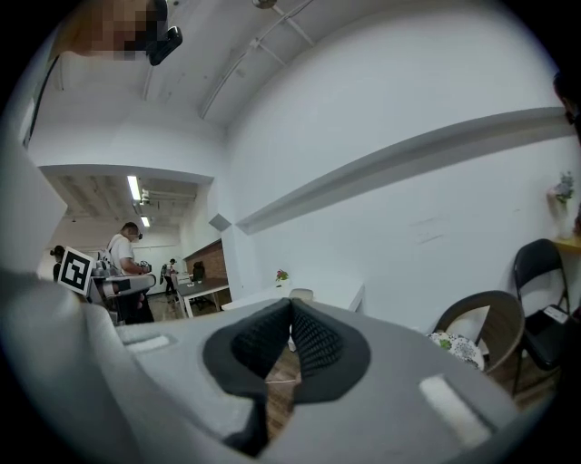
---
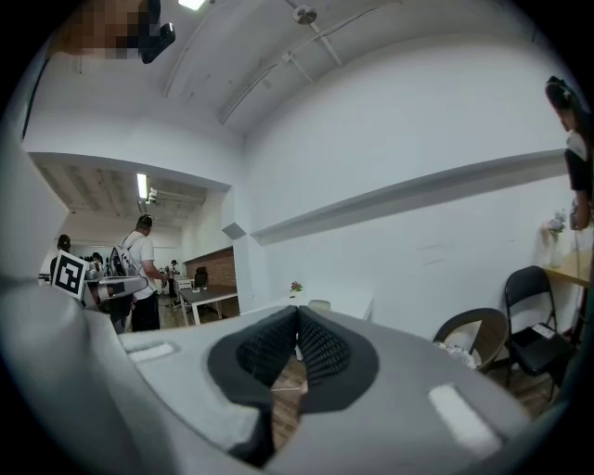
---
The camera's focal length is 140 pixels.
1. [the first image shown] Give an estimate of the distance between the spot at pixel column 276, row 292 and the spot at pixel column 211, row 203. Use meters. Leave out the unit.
1.45
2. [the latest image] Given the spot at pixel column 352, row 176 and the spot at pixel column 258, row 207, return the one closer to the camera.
spot at pixel column 352, row 176
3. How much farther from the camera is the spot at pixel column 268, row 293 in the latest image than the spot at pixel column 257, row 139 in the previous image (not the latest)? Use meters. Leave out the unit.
0.37
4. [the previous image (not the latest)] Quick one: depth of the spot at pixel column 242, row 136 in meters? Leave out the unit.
1.52
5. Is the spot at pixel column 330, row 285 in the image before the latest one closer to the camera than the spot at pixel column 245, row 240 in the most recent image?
yes
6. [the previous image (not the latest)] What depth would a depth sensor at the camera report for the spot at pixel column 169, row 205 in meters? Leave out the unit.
3.84
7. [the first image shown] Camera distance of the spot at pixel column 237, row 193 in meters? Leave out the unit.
1.56
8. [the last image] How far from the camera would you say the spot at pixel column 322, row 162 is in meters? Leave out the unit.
1.10
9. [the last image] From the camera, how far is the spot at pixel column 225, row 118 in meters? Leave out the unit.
1.56
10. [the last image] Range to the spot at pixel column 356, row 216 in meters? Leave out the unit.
1.08
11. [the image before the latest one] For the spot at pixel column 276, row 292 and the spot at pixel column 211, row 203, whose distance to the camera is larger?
spot at pixel column 211, row 203
